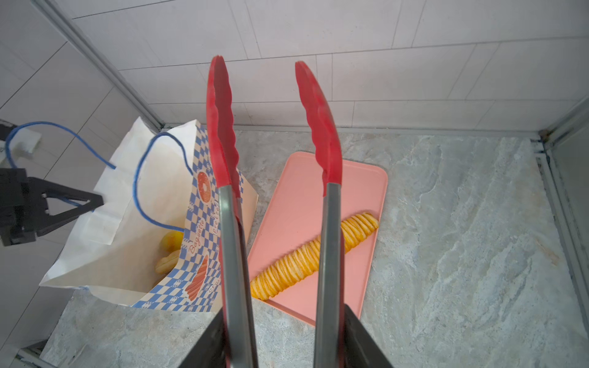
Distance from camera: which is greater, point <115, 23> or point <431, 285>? point <115, 23>
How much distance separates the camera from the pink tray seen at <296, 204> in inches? 21.2 in
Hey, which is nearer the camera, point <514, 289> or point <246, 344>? point <246, 344>
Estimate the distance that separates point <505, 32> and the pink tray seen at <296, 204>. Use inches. 19.5 in
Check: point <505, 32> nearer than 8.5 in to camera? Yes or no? no
